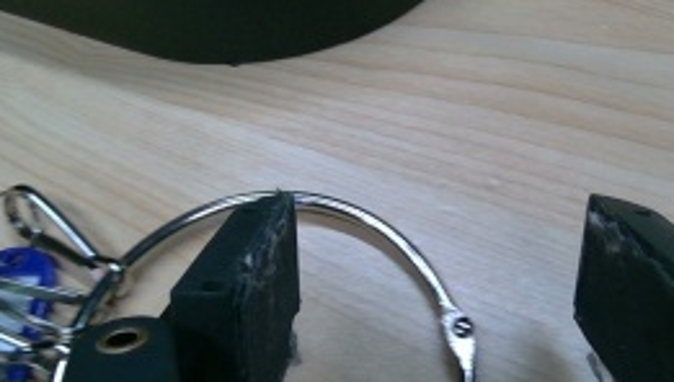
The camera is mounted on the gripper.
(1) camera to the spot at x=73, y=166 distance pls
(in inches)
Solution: About 6.1 inches.
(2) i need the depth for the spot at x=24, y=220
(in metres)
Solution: That's 0.147 metres.
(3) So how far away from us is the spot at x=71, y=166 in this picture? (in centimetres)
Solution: I'd say 15.6 centimetres.
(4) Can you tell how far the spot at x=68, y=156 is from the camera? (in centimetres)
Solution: 15.8 centimetres.
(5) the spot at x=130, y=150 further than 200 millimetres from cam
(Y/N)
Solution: N
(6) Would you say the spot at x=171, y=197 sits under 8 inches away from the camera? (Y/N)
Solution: Y
